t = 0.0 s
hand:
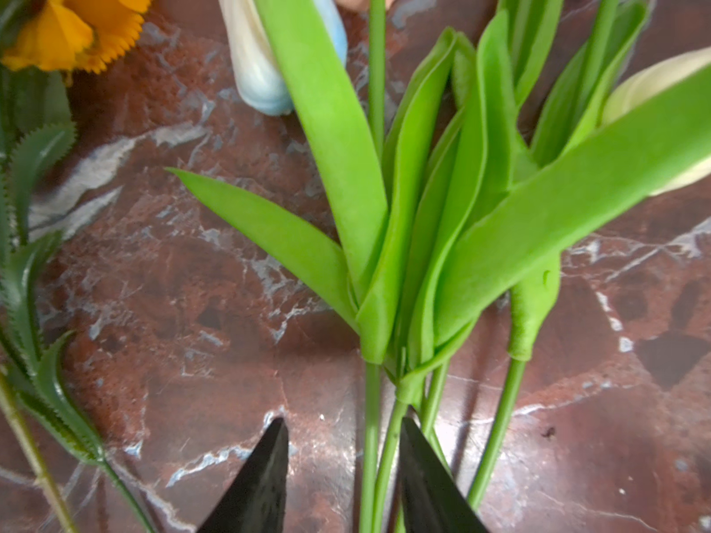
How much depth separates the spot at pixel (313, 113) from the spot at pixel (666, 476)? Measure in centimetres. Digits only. 5.8
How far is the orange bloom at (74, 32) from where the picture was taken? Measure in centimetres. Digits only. 8.1
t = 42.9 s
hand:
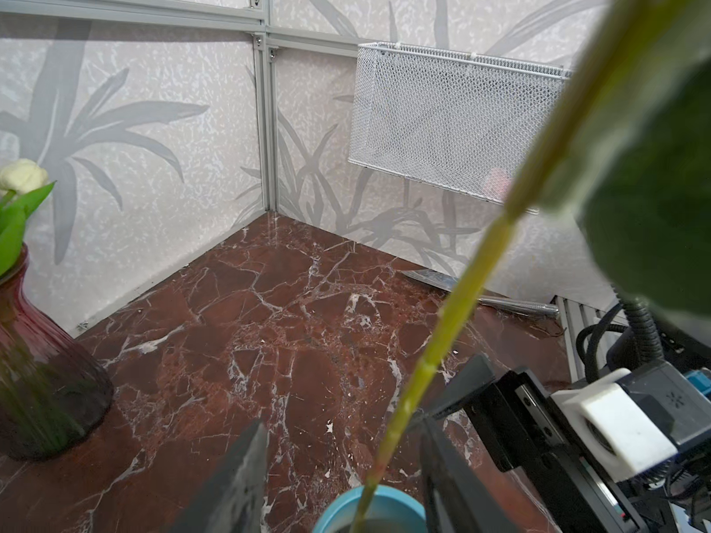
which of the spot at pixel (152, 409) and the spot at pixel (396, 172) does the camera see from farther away spot at pixel (396, 172)
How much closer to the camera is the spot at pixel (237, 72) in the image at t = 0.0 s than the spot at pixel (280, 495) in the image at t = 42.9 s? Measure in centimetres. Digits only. 24.0
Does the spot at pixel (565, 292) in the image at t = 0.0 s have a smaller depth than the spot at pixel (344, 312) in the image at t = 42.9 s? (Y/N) Y
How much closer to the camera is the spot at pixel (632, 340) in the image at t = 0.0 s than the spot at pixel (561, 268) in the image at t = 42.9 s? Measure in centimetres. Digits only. 50.6
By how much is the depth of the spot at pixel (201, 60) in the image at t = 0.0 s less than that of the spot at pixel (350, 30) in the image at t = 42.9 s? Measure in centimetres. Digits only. 46.9
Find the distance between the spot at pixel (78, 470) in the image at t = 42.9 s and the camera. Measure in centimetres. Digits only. 31.2
